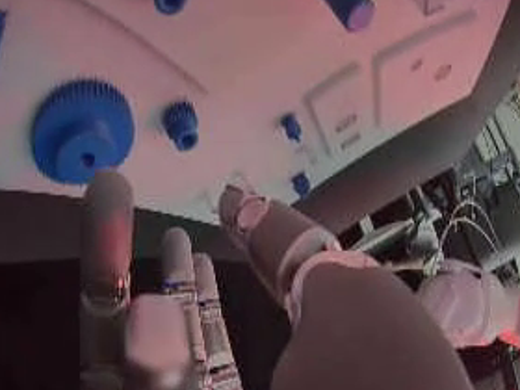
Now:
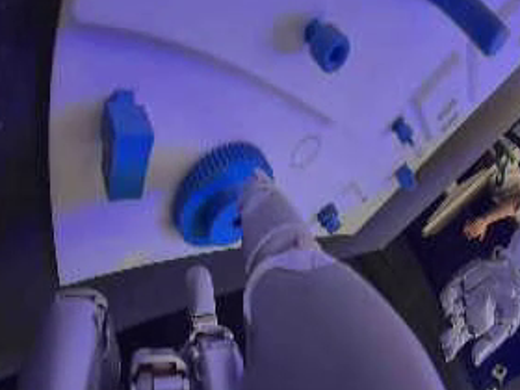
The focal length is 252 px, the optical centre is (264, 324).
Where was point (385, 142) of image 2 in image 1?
[274, 137]
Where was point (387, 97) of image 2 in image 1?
[269, 84]
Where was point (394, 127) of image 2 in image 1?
[283, 123]
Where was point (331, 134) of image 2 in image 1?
[204, 104]
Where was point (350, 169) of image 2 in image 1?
[232, 154]
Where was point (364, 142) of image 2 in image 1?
[247, 127]
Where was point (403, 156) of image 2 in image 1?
[300, 164]
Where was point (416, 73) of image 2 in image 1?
[308, 68]
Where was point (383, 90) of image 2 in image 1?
[265, 72]
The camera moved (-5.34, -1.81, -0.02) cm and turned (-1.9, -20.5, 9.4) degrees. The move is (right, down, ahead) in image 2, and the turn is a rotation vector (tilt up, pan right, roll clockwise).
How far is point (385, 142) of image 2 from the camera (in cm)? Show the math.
Match in image 1: (274, 137)
Lens distortion: too large to triangulate
Depth ≈ 19.3 cm
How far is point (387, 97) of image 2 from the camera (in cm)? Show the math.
Match in image 1: (269, 84)
Lens distortion: too large to triangulate
Depth ≈ 13.8 cm
